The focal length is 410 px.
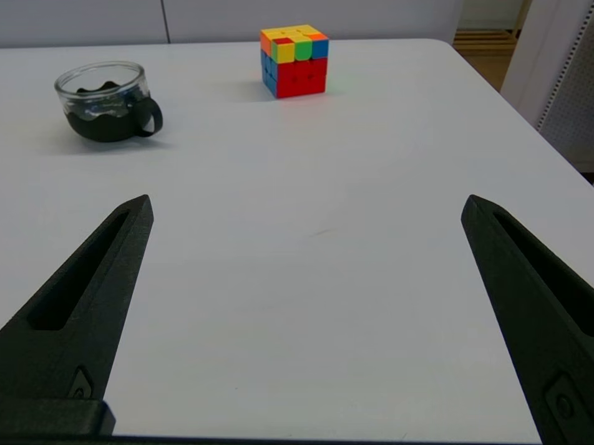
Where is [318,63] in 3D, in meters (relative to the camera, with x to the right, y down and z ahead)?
(0.025, -0.191, 0.492)

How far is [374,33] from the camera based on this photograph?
26.89 inches

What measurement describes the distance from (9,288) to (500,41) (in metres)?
3.10

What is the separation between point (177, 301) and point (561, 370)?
24.2cm

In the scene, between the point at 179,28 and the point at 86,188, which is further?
the point at 179,28

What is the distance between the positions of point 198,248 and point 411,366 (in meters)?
0.18

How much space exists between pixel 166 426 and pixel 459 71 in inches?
23.32

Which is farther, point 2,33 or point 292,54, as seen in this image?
point 2,33

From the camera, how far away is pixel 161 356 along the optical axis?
0.25 metres

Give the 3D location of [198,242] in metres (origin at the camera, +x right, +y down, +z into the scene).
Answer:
(-0.082, 0.017, 0.326)

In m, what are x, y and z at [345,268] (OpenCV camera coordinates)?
(0.036, 0.036, 0.319)

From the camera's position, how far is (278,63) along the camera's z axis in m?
0.48

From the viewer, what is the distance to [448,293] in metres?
0.31

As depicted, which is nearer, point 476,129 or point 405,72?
point 476,129

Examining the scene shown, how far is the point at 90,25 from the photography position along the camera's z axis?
2.001 feet

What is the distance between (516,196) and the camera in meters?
0.40

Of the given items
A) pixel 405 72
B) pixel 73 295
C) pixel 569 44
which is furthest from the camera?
pixel 569 44

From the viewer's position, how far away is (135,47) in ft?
2.08

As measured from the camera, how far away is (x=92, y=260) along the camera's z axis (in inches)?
3.78

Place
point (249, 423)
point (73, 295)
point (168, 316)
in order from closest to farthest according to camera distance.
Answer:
1. point (73, 295)
2. point (249, 423)
3. point (168, 316)

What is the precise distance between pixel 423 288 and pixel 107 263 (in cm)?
26.3

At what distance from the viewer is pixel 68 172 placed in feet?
1.24

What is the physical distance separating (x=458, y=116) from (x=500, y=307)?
438 millimetres
